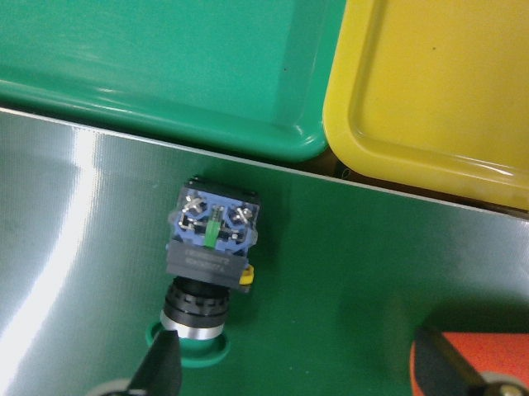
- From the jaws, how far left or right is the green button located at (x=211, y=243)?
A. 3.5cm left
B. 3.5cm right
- A
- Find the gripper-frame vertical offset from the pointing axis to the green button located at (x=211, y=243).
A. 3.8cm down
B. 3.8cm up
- B
